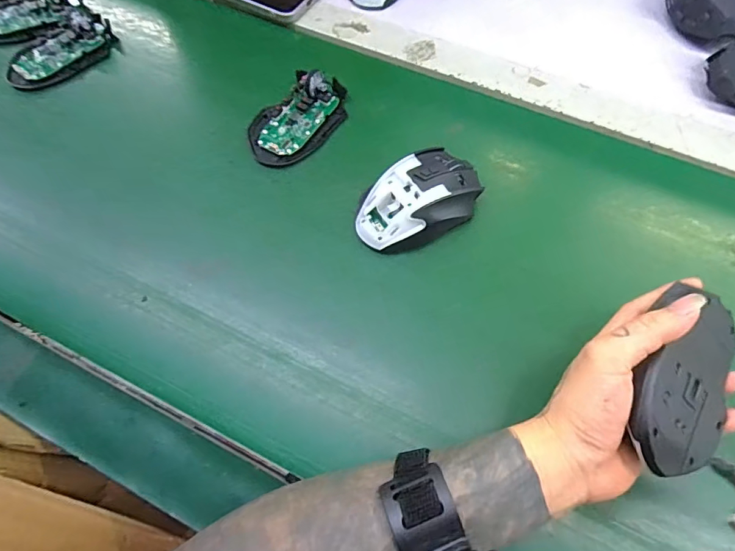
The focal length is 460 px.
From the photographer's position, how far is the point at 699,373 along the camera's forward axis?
25.8 centimetres

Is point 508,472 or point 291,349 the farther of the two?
point 291,349

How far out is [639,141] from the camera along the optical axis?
42.7 cm

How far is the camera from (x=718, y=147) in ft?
1.369

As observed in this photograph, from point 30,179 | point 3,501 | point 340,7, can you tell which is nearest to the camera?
point 3,501

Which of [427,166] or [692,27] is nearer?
[427,166]

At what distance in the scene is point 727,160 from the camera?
16.14 inches

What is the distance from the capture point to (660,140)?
16.73 inches

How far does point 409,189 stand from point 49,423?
0.317 m

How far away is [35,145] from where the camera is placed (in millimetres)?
482

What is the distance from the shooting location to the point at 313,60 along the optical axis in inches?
19.83

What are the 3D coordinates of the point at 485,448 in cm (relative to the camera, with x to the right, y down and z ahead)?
(6.9, 10.0, 26.1)

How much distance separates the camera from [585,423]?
242 millimetres

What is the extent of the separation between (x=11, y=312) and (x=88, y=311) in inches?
2.38

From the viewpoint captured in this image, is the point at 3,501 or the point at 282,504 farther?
the point at 3,501

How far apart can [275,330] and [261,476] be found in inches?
4.27

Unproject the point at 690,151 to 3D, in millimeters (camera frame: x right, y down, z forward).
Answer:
(311, -119, 416)

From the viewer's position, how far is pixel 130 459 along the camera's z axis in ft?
1.071

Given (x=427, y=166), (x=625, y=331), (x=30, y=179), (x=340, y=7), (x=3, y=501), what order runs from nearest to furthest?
(x=625, y=331), (x=3, y=501), (x=427, y=166), (x=30, y=179), (x=340, y=7)

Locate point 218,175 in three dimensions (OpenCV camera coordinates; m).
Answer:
(-0.138, -0.094, 0.447)

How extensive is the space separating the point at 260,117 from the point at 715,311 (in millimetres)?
421

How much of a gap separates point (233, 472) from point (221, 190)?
0.249m

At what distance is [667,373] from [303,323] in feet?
0.842
